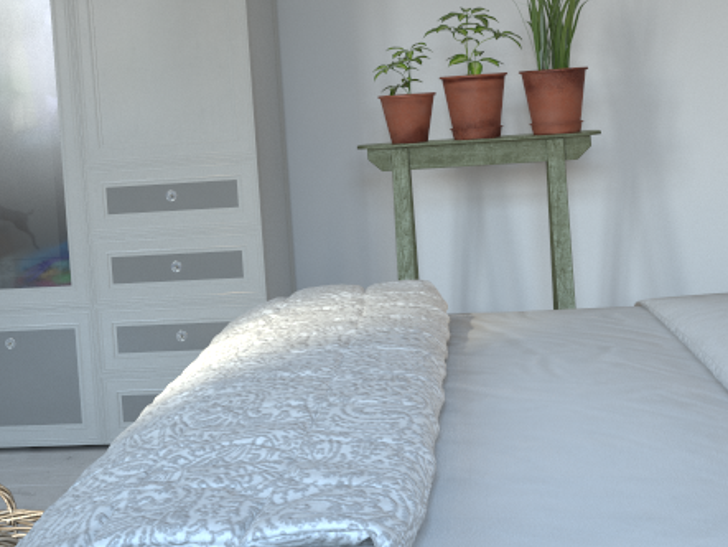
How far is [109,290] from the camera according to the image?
13.0 feet

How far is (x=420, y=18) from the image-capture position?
4518 mm

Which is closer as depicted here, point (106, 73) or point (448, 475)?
point (448, 475)

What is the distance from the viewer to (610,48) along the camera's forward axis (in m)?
4.49

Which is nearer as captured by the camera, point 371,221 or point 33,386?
point 33,386

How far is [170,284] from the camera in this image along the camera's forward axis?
155 inches

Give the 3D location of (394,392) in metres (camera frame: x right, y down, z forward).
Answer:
(0.03, 0.13, 1.66)

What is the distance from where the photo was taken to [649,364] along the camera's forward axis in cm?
201

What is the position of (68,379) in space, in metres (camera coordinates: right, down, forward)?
(-0.81, 0.29, 3.99)

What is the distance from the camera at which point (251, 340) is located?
2121mm

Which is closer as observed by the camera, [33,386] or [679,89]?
[33,386]

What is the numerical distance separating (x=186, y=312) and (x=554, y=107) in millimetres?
1139

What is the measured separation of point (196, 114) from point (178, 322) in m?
0.56

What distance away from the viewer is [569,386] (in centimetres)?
186

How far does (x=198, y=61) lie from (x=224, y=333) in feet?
5.43

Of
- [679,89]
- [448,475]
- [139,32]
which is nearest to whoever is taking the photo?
[448,475]

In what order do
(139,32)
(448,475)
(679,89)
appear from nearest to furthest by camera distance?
(448,475) → (139,32) → (679,89)

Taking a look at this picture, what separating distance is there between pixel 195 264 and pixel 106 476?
2454mm

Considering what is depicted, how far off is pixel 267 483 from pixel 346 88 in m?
3.31

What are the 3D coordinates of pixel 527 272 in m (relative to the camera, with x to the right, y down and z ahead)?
(0.50, -0.01, 4.60)

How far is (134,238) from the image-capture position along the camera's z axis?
392 centimetres

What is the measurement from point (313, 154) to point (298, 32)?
0.39 m

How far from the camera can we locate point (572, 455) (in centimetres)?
156
